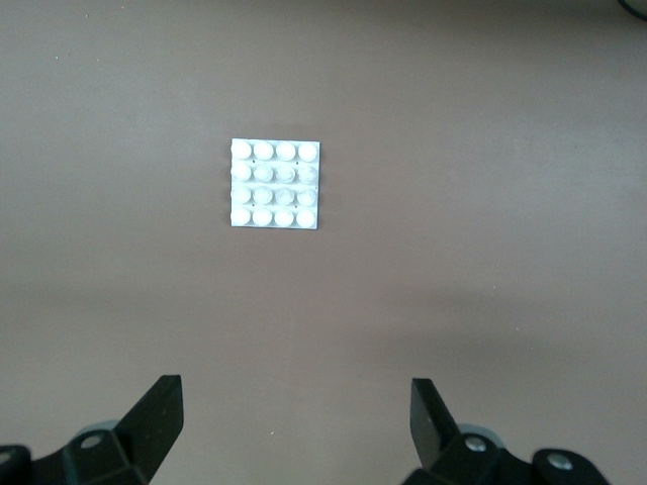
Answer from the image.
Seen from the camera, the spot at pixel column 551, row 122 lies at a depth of 56.9 centimeters.
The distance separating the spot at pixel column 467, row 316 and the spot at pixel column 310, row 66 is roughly 44.3 centimeters.
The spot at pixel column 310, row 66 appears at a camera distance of 55.5 centimeters.
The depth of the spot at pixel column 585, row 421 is 63.6 centimeters.
